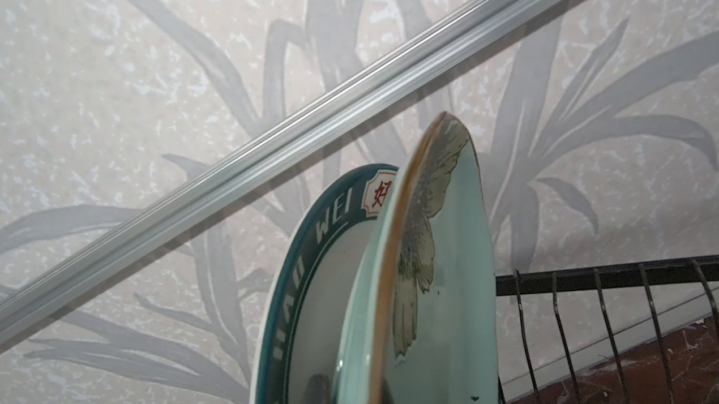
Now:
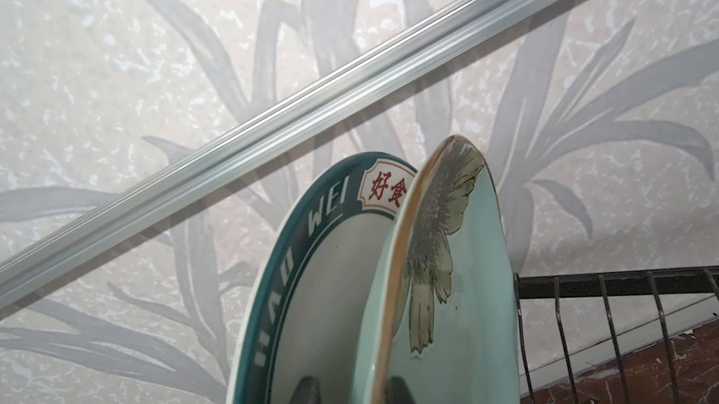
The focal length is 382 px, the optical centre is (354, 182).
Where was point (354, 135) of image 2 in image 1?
[360, 144]
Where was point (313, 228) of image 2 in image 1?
[321, 237]
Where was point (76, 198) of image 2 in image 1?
[103, 215]
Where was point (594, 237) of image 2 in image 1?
[600, 232]
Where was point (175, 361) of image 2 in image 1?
[199, 366]
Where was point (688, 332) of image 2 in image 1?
[699, 321]
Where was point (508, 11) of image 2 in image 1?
[502, 20]
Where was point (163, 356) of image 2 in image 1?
[187, 362]
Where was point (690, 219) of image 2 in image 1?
[697, 210]
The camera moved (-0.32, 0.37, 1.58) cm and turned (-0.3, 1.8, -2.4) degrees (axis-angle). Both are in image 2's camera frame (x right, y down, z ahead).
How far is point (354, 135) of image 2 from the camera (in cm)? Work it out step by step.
Match in image 1: (360, 144)
Lens distortion: small
With the camera's turn undone = (360, 144) rotated by (0.3, -1.8, 2.4) degrees = (350, 142)
Parallax in y = 142 − 135 = 7 px, too small to triangulate
Depth by eye ≈ 34.0 cm
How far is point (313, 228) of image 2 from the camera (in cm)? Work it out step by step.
Match in image 1: (321, 237)
Lens distortion: small
With the camera's turn undone = (321, 237) rotated by (0.3, -1.8, 2.4) degrees = (307, 233)
Parallax in x = 307 − 313 = -6 px, too small to triangulate
Depth by eye ≈ 12.5 cm
